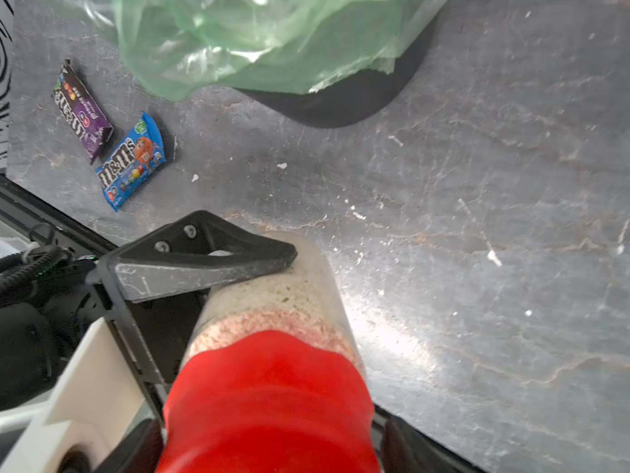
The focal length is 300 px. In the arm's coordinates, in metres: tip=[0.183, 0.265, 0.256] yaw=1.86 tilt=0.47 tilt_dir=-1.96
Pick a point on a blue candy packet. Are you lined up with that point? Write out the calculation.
Blue candy packet: pixel (136, 157)
Spot straight below the gripper: (276, 433)
Offset right in the picture ≈ -0.284 m
Offset up in the picture ≈ 0.116 m
Picture right, in the arm's axes = (cos(yaw), sin(yaw)) = (cos(1.86), sin(1.86)) = (-0.285, 0.958)
Picture up, in the arm's axes = (-sin(yaw), cos(yaw)) = (-0.958, -0.285)
Move = offset right × picture right + offset up × picture up = -0.284 × (-0.285, 0.958) + 0.116 × (-0.958, -0.285) = (-0.030, -0.305) m
New position = tip + move = (0.183, 0.265) + (-0.030, -0.305) = (0.153, -0.040) m
Distance to move = √((-0.030)² + (-0.305)²) = 0.306 m
Lined up (within 0.02 m)? 0.306 ≥ 0.02, so no
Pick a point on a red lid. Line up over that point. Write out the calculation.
Red lid: pixel (269, 460)
Spot straight below the gripper: (276, 433)
Offset right in the picture ≈ 0.006 m, after correcting for the viewing angle (in raw pixels, the point is left of the landing spot)
Offset up in the picture ≈ 0.011 m, after correcting for the viewing angle (in raw pixels, the point is below the landing spot)
Picture right, in the arm's axes = (cos(yaw), sin(yaw)) = (cos(1.86), sin(1.86)) = (-0.285, 0.958)
Picture up, in the arm's axes = (-sin(yaw), cos(yaw)) = (-0.958, -0.285)
Move = offset right × picture right + offset up × picture up = 0.006 × (-0.285, 0.958) + 0.011 × (-0.958, -0.285) = (-0.012, 0.003) m
New position = tip + move = (0.183, 0.265) + (-0.012, 0.003) = (0.171, 0.268) m
Distance to move = √((-0.012)² + 0.003²) = 0.012 m
Already lined up (within 0.02 m)? 0.012 < 0.02, so yes
